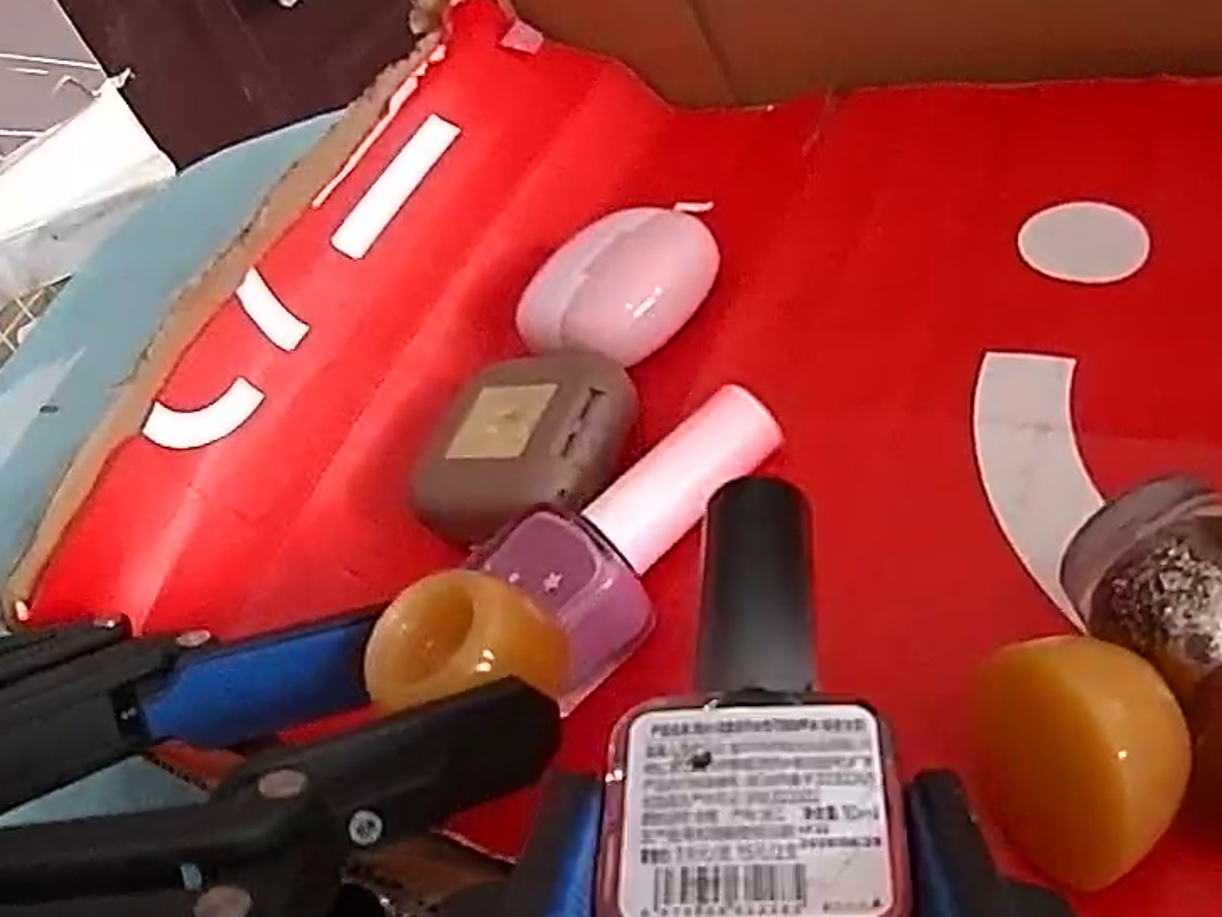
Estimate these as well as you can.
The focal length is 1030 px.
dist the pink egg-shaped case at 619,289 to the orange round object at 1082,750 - 16.2 cm
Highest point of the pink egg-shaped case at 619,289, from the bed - 2.5 cm
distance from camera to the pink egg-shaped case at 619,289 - 24.2 cm
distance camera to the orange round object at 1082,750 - 12.9 cm
